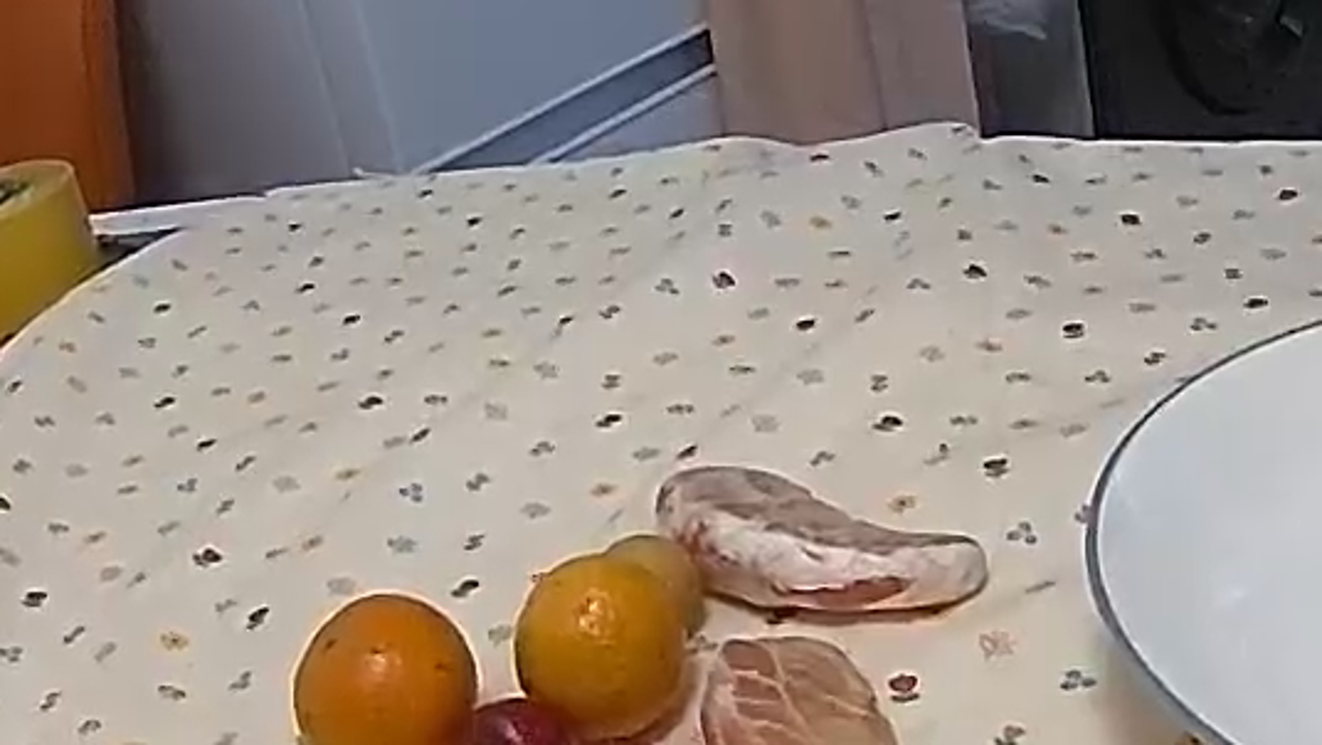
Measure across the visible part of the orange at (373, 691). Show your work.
Physical span ~ 4.0 cm
Opposite edges: (297, 666), (470, 724)
Span in pixels = sqrt((470 - 297)**2 + (724 - 666)**2) = 182 px
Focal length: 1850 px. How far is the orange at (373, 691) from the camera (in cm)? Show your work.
Distance = focal length * physical span / span in pixels = 1850 * 4.0 / 182 = 40.7 cm
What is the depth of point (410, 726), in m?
0.388
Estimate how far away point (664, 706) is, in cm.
39.9
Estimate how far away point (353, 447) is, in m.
0.548
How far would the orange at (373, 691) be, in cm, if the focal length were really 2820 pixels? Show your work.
Distance = focal length * physical span / span in pixels = 2820 * 4.0 / 182 = 62.0 cm
